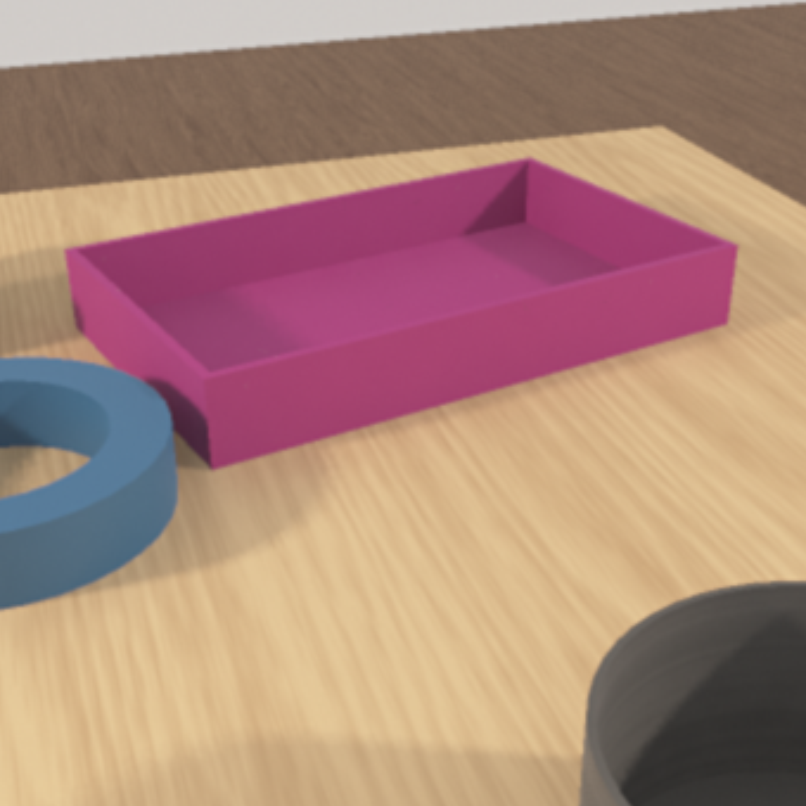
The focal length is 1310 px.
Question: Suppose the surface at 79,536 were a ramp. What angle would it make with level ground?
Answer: Around 90°.

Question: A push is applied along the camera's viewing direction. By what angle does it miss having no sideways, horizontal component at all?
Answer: Around 63°.

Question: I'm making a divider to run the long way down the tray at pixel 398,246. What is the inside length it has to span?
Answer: Around 8.2 inches.

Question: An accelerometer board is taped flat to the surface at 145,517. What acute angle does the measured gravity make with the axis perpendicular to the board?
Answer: Around 90°.

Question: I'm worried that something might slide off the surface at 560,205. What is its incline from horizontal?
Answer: Around 90°.

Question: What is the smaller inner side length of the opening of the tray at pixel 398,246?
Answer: Around 4.9 inches.

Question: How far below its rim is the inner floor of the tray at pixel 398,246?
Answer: Around 1.1 inches.

